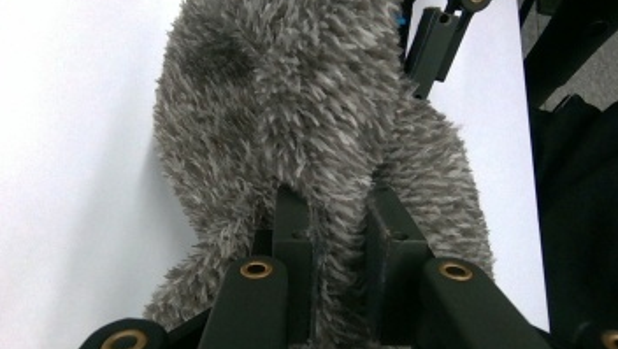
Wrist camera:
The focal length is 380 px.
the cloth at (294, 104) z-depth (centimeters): 9.1
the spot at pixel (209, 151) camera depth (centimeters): 13.5
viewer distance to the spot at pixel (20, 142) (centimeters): 17.9
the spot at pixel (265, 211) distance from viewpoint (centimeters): 11.2
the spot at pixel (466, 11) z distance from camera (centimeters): 12.8
